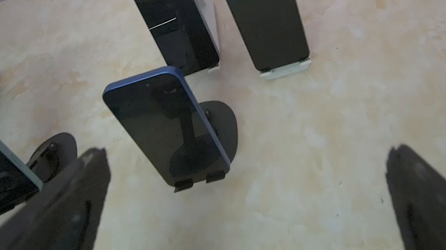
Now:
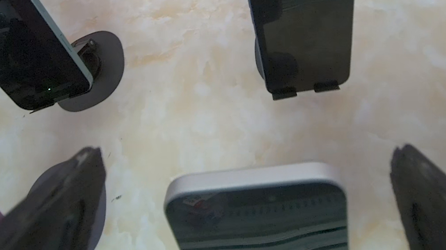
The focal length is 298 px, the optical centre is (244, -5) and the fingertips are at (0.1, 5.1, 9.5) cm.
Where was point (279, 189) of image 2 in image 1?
out of view
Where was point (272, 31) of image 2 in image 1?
[162, 139]
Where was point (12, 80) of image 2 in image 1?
out of view
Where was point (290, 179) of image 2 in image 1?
out of view
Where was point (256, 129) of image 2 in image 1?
[171, 215]
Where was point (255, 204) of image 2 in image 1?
out of view
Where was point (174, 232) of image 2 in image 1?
out of view
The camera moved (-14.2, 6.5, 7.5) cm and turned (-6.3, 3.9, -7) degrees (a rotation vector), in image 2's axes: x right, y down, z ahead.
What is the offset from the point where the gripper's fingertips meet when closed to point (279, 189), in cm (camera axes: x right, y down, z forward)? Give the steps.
Same point in image 1: out of view, so can't triangulate
Estimated depth ≈ 10.9 cm
Right of the camera ≈ 1.3 cm
Down from the camera ≈ 6.7 cm
Offset = (right, down, depth) - fingertips = (1.3, 6.7, 10.9) - (0.1, 5.1, 9.5) = (1.2, 1.6, 1.4) cm
Would closing now pinch that exact spot? no
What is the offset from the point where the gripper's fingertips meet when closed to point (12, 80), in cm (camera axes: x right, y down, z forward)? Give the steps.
Same point in image 1: out of view, so can't triangulate
Estimated depth ≈ 26.0 cm
Right of the camera ≈ -20.3 cm
Down from the camera ≈ 7.0 cm
Offset = (right, down, depth) - fingertips = (-20.3, 7.0, 26.0) - (0.1, 5.1, 9.5) = (-20.4, 1.9, 16.5) cm
Would closing now pinch that exact spot? no
